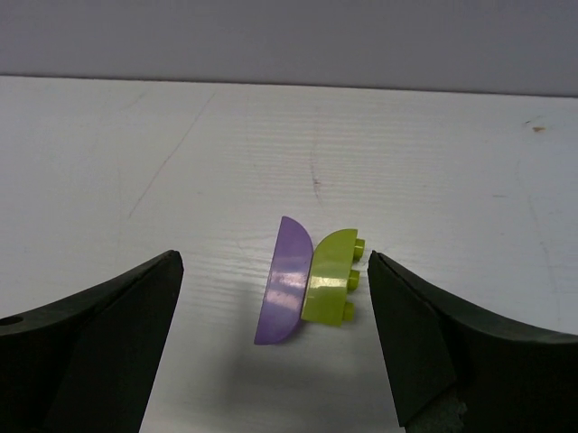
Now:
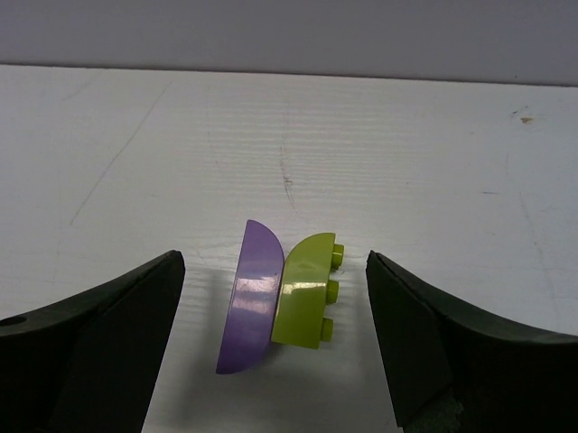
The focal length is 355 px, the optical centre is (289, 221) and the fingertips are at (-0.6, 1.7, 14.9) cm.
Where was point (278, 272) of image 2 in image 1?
[308, 261]
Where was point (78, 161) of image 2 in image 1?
[135, 163]
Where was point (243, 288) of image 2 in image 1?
[277, 274]
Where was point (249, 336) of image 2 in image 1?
[282, 314]
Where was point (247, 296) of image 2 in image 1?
[280, 281]
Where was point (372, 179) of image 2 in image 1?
[393, 182]
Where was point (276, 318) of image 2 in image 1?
[305, 300]
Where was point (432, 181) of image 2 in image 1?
[447, 185]
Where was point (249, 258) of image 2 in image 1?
[283, 249]
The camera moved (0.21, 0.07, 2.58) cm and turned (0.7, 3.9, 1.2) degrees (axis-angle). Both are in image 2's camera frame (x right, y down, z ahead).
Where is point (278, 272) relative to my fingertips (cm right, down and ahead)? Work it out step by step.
In image 1: (308, 261)
Lens distortion: small
With the camera's turn undone = (308, 261) rotated by (-0.7, -3.9, -1.2) degrees = (285, 265)
Parallax in x = 285 − 278 = 7 px, too small to triangulate
Depth by eye ≈ 14.6 cm
Right of the camera = (x − centre x) × depth / focal length = (278 − 289) × 14.6 / 355 = -0.5 cm
Down from the camera = (y − centre y) × depth / focal length = (272 − 221) × 14.6 / 355 = 2.1 cm
From the fingertips = (right, down, depth) − fingertips = (-0.5, 2.1, 14.6) − (-0.6, 1.7, 14.9) = (0.1, 0.4, -0.3) cm
Is that point where the fingertips would close? yes
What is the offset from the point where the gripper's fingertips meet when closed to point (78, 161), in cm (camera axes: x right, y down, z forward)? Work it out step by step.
In image 1: (135, 163)
Lens distortion: small
With the camera's turn undone = (135, 163) rotated by (-0.7, -3.9, -1.2) degrees = (105, 169)
Parallax in x = 105 − 78 = 27 px
Pixels from centre = 105 − 289 = -184 px
Depth = (focal length × move right − pixels from centre × move ahead) / parallax = (355 × 0.21 − (-184) × 2.58) / 27 = (74.55 − (-474.72)) / 27 = 549.27 / 27 = 20.3 cm
Right of the camera ≈ -12.2 cm
Down from the camera ≈ -3.5 cm
From the fingertips = (right, down, depth) − fingertips = (-12.2, -3.5, 20.3) − (-0.6, 1.7, 14.9) = (-11.6, -5.2, 5.4) cm
Is that point where the fingertips would close? no
